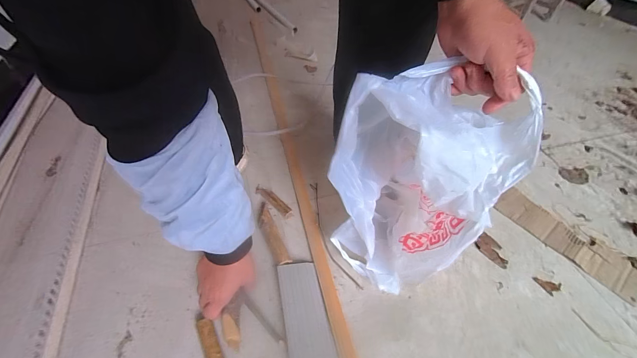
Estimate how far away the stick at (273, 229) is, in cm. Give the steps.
Opposite edges: (261, 203), (286, 263)
Physical size: about 13.1 cm
Size in the image = sqrt((286 - 261)^2 + (263 - 203)^2) = 65 px
Focal length: about 280 px
Distance = focal length * physical size / size in the image = 280 * 13.1 / 65 = 56.4 cm
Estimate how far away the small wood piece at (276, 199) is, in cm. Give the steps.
Opposite edges: (257, 185), (290, 215)
Physical size: about 9.8 cm
Size in the image = sqrt((290 - 257)^2 + (215 - 185)^2) = 45 px
Distance = focal length * physical size / size in the image = 280 * 9.8 / 45 = 61.0 cm
